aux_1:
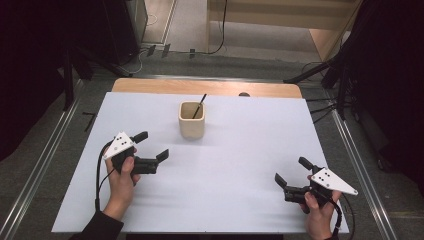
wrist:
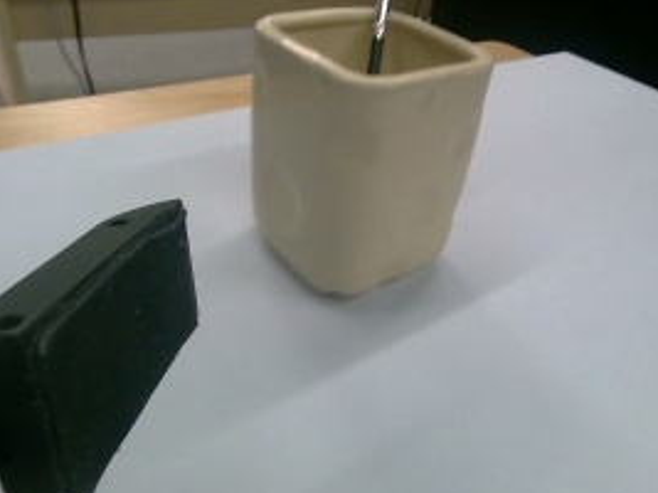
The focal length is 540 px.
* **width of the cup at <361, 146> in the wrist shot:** 3.9 inches
